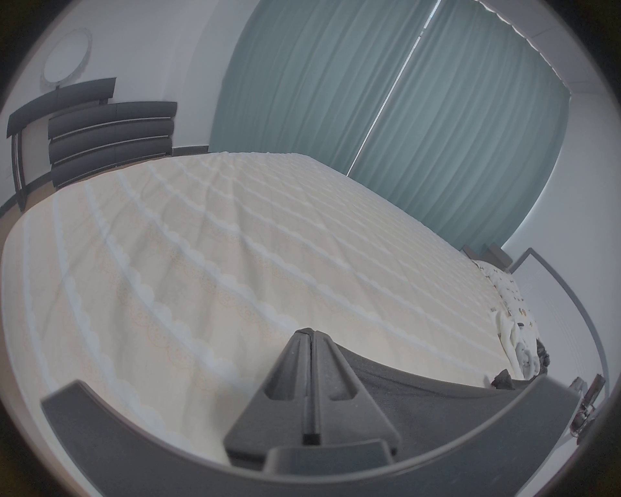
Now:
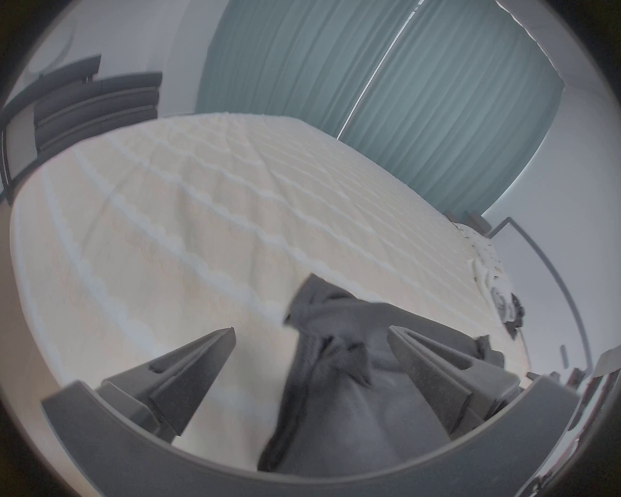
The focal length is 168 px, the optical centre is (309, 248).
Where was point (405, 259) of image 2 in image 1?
[417, 351]
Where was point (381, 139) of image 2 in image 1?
[393, 174]
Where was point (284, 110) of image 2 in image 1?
[295, 145]
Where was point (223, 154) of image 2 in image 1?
[195, 214]
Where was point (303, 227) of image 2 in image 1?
[270, 337]
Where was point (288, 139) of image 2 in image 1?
[286, 184]
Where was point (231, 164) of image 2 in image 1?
[198, 231]
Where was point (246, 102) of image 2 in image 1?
[258, 137]
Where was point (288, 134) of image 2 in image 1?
[288, 176]
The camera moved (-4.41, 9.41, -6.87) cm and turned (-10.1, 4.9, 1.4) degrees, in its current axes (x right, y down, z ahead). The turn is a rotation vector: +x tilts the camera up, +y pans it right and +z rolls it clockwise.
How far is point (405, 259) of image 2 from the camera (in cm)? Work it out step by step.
Match in image 1: (417, 351)
Lens distortion: too large to triangulate
Depth by eye ≈ 32.0 cm
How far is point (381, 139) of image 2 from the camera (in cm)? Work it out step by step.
Match in image 1: (393, 174)
Lens distortion: too large to triangulate
Depth by eye ≈ 123.4 cm
